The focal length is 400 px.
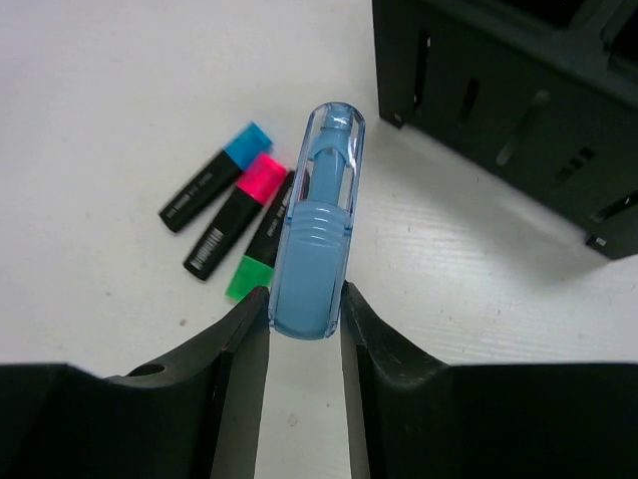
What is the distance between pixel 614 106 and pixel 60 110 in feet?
1.370

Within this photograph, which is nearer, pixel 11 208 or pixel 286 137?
pixel 286 137

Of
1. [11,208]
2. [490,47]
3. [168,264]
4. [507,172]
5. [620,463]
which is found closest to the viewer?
[620,463]

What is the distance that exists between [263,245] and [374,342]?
0.201m

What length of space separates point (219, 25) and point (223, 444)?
36.9cm

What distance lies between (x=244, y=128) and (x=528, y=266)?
0.237 m

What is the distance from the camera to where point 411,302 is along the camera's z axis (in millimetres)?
271

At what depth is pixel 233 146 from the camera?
1.000 ft

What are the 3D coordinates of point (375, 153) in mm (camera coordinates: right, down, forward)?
(43, -65, 299)

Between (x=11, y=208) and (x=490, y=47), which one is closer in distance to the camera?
(x=490, y=47)

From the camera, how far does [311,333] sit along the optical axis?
131 mm

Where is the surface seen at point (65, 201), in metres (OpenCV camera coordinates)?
(-0.219, -0.033, 0.341)

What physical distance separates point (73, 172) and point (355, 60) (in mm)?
261

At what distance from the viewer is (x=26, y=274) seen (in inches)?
13.07

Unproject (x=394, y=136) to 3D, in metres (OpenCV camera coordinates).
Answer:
(0.057, -0.078, 0.299)

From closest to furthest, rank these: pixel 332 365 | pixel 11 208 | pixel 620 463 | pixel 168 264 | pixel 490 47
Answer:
pixel 620 463, pixel 490 47, pixel 332 365, pixel 168 264, pixel 11 208

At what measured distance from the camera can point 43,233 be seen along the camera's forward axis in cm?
33.8

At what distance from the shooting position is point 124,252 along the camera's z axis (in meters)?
0.319

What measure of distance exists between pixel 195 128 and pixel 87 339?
0.191 m

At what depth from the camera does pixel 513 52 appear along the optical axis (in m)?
0.162

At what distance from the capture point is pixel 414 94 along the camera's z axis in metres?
0.242

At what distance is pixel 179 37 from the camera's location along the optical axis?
358 millimetres

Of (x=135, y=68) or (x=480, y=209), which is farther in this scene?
(x=135, y=68)
